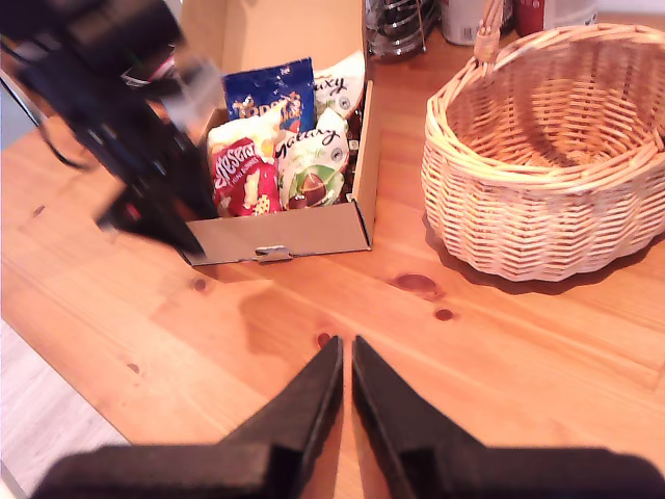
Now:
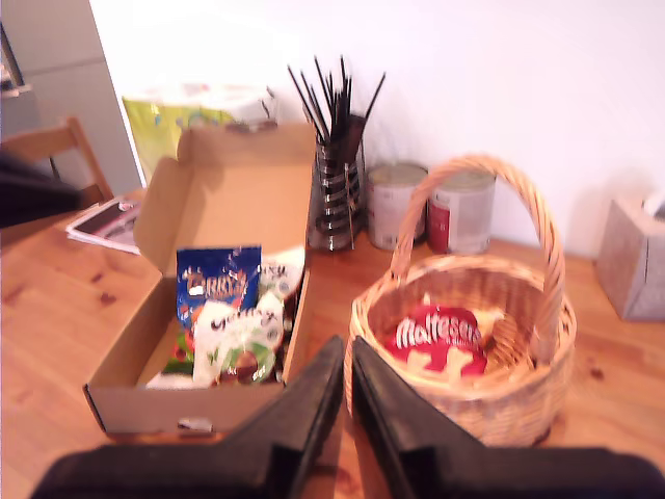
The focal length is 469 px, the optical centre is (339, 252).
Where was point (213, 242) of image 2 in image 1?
[260, 63]
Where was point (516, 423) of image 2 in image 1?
[633, 217]
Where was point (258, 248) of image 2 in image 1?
[307, 61]
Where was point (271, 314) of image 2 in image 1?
[333, 132]
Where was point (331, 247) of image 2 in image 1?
[399, 52]
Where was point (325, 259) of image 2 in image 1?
[392, 67]
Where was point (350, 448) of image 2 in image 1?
[433, 259]
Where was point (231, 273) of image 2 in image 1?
[283, 95]
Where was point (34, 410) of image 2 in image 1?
[125, 253]
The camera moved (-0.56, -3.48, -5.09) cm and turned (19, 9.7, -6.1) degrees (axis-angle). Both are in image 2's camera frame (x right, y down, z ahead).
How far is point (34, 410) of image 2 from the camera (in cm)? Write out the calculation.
Match in image 1: (125, 253)
Lens distortion: small
Corrected for the turn = (125, 253) rotated by (-19, -9.7, 6.1) degrees = (-3, 391)
Shift in x = -3 - 34 = -37 px
Pixels from centre = -3 - 339 = -342 px
Depth = (focal length × move right - pixels from centre × move ahead) / shift = (469 × (-0.56) - (-342) × (-5.09)) / (-37) = (-262.64 - 1740.78) / (-37) = -2003.42 / (-37) = 54.1 cm
